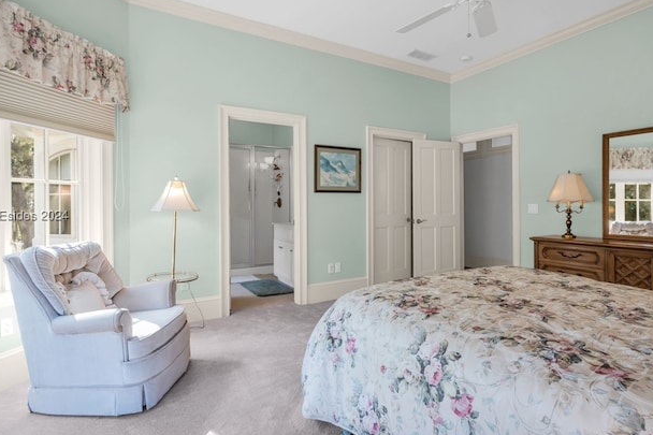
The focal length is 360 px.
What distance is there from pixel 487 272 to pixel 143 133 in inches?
118

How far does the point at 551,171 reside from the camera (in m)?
3.94

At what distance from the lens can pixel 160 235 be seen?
331 cm

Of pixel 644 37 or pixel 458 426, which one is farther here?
pixel 644 37

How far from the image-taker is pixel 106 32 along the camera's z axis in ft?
9.71

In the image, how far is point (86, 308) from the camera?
6.80 ft

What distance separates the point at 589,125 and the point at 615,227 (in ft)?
3.46

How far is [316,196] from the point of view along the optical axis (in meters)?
4.11

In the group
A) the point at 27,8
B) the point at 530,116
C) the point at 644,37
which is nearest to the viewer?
the point at 27,8

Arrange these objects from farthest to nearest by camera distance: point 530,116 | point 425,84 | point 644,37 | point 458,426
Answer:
point 425,84, point 530,116, point 644,37, point 458,426

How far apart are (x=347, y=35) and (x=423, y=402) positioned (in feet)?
12.3

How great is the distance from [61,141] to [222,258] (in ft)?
5.30

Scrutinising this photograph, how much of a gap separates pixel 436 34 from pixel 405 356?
363 cm

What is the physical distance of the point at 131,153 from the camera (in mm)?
3160

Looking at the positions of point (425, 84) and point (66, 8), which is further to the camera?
point (425, 84)

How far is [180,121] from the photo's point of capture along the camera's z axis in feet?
11.1

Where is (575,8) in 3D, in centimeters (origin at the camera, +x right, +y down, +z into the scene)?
(232, -195, 335)

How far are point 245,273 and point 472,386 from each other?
518cm

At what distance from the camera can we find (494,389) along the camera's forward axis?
3.43 feet

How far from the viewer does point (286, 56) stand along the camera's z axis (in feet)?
12.8

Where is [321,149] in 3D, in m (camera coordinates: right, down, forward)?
(-0.06, -0.77, 4.13)

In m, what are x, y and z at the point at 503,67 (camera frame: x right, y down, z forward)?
(2.15, -1.83, 4.39)

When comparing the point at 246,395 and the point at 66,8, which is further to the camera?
the point at 66,8
